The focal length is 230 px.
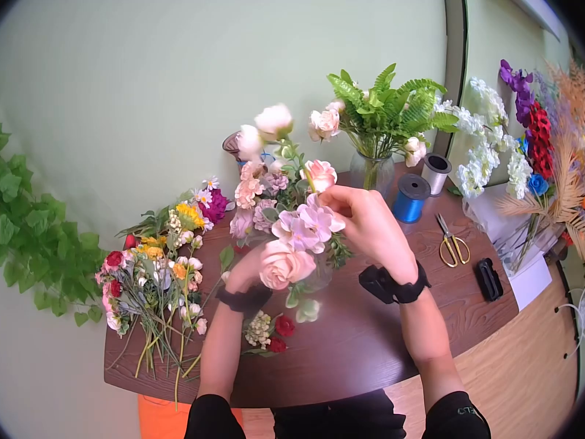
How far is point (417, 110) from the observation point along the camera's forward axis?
0.33 metres

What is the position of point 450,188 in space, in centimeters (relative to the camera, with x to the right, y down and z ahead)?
(49.3, -9.6, 56.8)

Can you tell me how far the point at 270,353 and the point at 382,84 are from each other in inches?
22.17

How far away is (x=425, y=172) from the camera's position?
0.56 metres

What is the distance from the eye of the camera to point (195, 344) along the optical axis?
0.43 metres

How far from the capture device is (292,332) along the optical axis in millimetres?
415

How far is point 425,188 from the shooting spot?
1.591 feet

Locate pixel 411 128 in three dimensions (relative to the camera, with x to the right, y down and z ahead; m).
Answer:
(0.218, -0.165, 0.342)

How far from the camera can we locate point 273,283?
22.7 centimetres

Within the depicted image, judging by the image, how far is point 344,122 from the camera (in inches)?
14.93

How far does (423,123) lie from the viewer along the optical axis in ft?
1.04

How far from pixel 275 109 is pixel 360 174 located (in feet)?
0.99

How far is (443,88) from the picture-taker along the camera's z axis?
0.27 metres

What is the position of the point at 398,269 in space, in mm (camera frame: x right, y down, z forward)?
(129, 59, 245)
